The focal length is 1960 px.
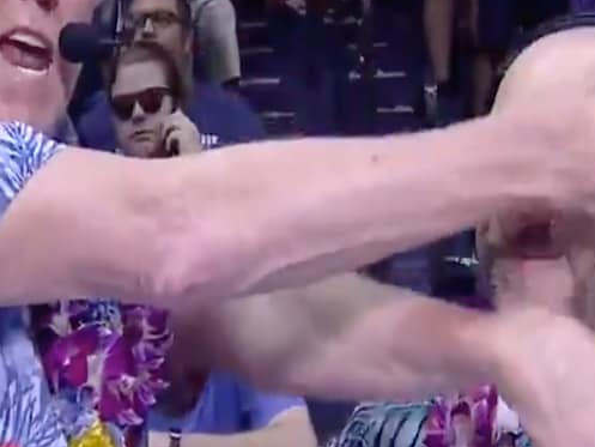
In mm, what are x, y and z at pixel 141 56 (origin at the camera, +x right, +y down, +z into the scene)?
(-254, -272, 3187)

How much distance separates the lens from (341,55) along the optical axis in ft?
19.9

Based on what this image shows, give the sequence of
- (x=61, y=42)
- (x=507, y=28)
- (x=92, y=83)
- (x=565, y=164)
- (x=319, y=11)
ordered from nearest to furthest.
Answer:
(x=565, y=164) → (x=61, y=42) → (x=92, y=83) → (x=507, y=28) → (x=319, y=11)

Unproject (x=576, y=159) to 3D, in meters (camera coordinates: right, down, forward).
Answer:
(0.16, -0.04, 1.10)

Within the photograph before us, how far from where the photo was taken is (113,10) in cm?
158

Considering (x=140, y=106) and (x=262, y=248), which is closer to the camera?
(x=262, y=248)

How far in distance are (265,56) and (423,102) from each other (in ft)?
2.86

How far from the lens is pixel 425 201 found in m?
1.14

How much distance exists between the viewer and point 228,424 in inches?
111

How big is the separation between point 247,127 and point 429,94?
6.46 ft

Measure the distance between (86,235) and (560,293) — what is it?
37 cm

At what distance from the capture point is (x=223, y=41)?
5.00m

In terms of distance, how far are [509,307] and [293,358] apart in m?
0.24

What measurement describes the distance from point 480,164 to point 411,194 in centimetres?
5

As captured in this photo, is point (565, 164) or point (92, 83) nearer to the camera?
point (565, 164)

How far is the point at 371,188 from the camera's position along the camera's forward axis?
1146 millimetres

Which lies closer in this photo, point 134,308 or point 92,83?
point 134,308

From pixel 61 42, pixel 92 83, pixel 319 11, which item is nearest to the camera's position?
pixel 61 42

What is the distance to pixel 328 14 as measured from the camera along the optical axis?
6345 mm

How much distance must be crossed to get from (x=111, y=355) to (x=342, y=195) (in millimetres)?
304

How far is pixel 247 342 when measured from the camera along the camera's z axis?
1.48 m

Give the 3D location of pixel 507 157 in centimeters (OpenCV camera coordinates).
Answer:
(12, -4, 112)

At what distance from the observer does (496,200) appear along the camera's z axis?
44.3 inches
